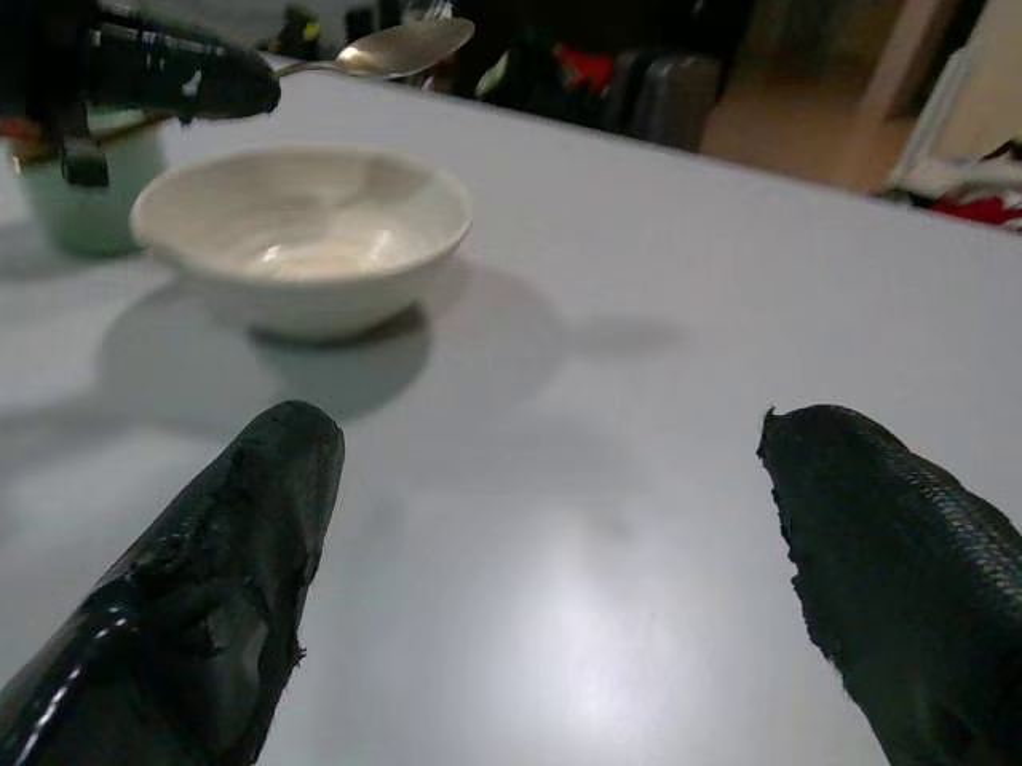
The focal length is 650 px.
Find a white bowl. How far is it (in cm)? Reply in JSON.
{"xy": [307, 243], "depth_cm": 36.2}
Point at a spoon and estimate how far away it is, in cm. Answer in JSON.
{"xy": [406, 48], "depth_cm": 28.9}
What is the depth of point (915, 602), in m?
0.07
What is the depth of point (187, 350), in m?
0.32
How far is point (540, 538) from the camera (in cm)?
24.3
